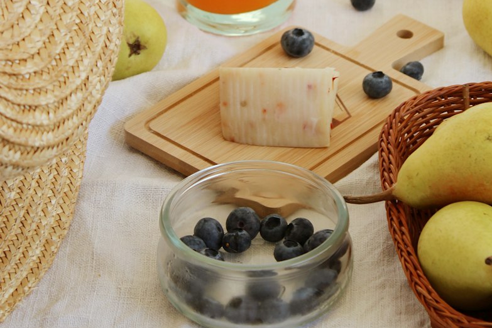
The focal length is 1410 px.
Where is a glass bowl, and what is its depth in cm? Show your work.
Location: (254, 268)
Endpoints: (159, 255), (350, 243)
Apparent span = sqrt((350 - 159)^2 + (255 - 243)^2) = 191 px
Physical span ≈ 9.0 cm
Distance = focal length * physical span / apparent span = 1410 * 9.0 / 191 = 66.4 cm
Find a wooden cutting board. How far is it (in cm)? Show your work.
Location: (350, 122)
Endpoints: (127, 142), (441, 47)
Apparent span = sqrt((441 - 127)^2 + (142 - 47)^2) = 328 px
Physical span ≈ 18.5 cm
Distance = focal length * physical span / apparent span = 1410 * 18.5 / 328 = 79.5 cm
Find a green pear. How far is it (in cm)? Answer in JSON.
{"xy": [469, 160], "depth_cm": 66.5}
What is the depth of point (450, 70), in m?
0.848
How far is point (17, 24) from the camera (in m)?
0.625
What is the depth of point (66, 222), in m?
0.707
